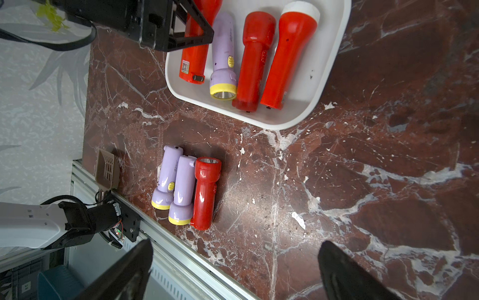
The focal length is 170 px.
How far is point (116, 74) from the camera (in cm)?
46.8
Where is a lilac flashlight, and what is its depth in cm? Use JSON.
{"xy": [162, 199], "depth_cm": 33.8}
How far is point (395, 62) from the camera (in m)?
0.197
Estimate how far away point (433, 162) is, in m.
0.185
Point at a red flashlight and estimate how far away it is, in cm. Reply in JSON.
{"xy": [208, 166], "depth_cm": 28.4}
